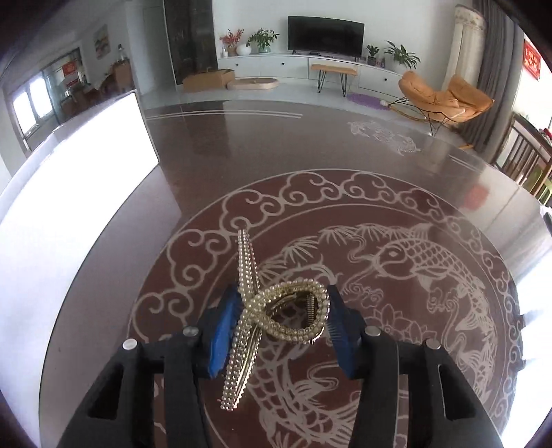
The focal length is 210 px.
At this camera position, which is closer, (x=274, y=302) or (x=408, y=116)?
(x=274, y=302)

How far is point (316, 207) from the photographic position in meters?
0.179

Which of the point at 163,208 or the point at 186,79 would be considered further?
the point at 186,79

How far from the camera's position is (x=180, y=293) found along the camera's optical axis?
139 millimetres

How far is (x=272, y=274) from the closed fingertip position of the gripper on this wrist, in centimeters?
1.9

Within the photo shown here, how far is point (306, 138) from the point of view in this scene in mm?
257

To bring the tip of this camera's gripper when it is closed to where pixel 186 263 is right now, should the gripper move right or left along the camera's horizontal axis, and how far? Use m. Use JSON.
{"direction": "left", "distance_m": 0.072}

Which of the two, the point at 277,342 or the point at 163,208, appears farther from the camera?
the point at 163,208

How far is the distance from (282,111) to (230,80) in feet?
9.059

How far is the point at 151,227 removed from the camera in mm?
176

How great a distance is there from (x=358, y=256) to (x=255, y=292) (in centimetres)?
7.9

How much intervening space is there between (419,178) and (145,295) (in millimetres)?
300

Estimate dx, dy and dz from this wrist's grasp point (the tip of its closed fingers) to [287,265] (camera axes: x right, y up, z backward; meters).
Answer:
(0.005, 0.016, -0.018)

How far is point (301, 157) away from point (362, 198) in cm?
8.6

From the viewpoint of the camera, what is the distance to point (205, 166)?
226mm

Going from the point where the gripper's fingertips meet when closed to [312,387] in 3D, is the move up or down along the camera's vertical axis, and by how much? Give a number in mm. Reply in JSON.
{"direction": "down", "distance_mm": 50}

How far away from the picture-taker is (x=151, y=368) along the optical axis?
0.061 meters

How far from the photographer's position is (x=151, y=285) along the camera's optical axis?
0.465ft

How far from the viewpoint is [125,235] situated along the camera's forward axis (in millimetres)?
171

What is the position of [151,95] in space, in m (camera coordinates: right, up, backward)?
(-2.305, 2.533, -2.732)

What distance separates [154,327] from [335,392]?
12.5 cm

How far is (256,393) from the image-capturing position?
10.0 cm

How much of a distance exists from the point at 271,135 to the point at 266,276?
20.1 centimetres

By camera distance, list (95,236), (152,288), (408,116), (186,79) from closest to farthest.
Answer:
(152,288) → (95,236) → (408,116) → (186,79)

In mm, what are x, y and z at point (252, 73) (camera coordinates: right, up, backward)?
(-353, 2194, -2272)

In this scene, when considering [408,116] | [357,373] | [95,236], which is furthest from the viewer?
[408,116]

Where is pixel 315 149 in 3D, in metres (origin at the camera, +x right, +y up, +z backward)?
(0.044, 0.103, -0.239)
